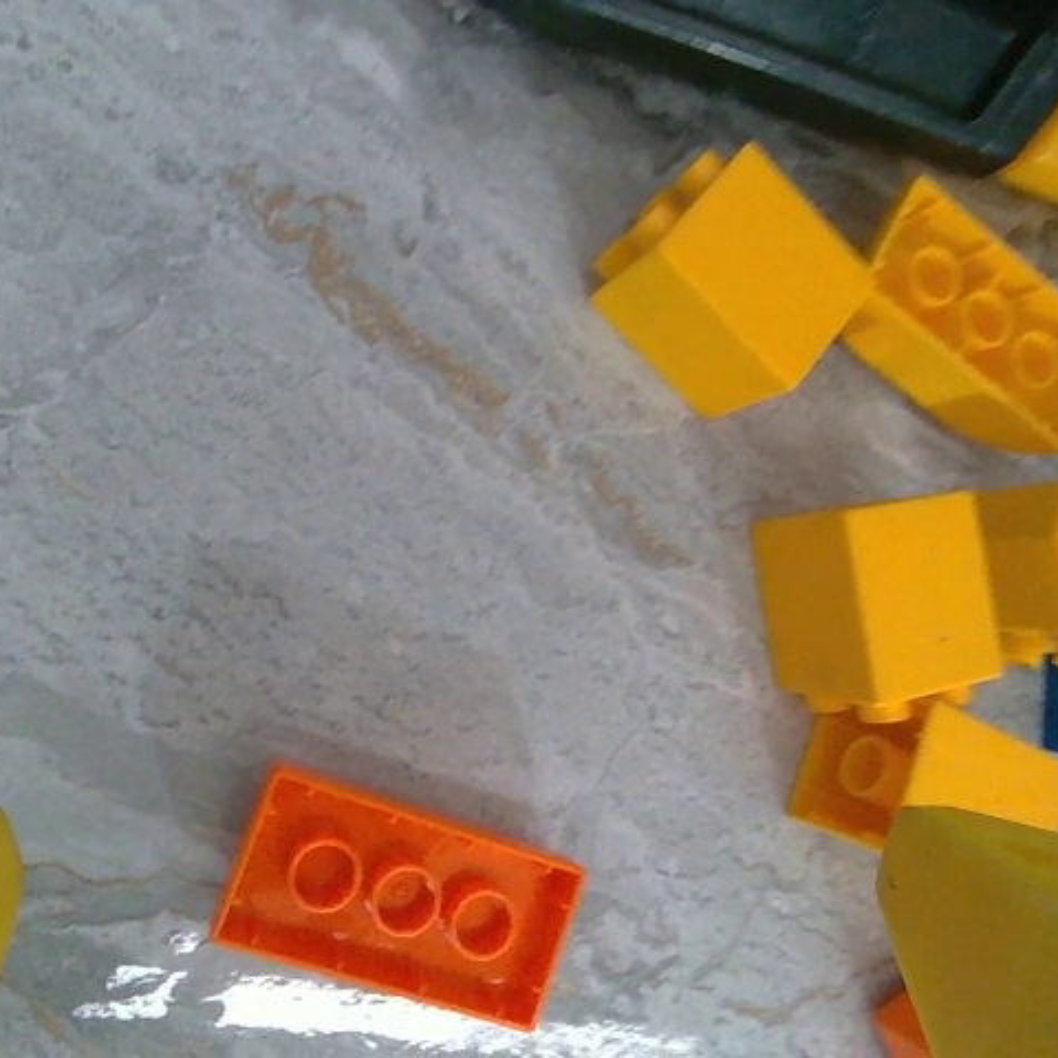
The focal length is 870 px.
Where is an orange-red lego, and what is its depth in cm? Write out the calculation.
Position in the image: (360, 887)
Edges: (243, 850), (559, 955)
Size in pixels = √((559 - 243)² + (955 - 850)²) = 333 px
Actual size ≈ 6.3 cm
Distance = focal length · actual size / size in pixels = 870 · 6.3 / 333 = 16.5 cm
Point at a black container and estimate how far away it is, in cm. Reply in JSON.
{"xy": [951, 82], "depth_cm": 17.3}
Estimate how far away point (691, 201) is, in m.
0.17
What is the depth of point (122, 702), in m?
0.16
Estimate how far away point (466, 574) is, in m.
0.18
